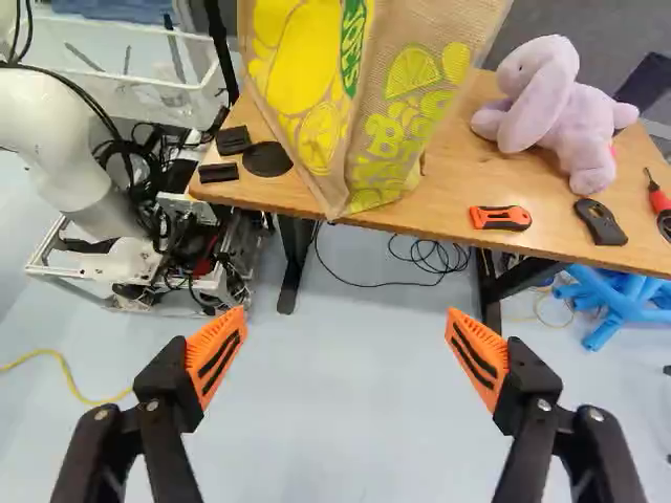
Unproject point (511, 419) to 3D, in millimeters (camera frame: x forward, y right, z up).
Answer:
(111, 74, -71)

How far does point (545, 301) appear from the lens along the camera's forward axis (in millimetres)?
1208

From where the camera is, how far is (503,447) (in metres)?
0.90

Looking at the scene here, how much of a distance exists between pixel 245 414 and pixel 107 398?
473 mm

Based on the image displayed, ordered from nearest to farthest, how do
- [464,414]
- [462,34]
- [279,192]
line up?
[462,34], [279,192], [464,414]

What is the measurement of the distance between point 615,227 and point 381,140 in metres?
0.50

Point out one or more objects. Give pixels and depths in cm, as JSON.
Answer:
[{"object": "bag", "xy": [383, 105], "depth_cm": 26.4}, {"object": "wooden table", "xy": [451, 189], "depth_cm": 47.8}, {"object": "pink plush toy", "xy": [556, 110], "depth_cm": 44.3}]

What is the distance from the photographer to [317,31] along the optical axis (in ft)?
1.23

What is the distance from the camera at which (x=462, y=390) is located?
3.206 feet

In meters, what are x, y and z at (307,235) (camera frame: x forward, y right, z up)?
(1.146, -0.172, 0.118)

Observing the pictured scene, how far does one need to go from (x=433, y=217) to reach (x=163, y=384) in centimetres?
42.7

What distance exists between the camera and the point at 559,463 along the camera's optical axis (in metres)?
0.89

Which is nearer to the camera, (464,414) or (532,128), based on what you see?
(532,128)

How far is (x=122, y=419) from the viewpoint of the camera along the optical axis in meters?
0.10

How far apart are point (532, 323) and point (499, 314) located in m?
0.20

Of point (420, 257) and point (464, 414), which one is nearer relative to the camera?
point (464, 414)

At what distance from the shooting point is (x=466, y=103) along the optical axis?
2.061 feet

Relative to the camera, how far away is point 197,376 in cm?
12.1
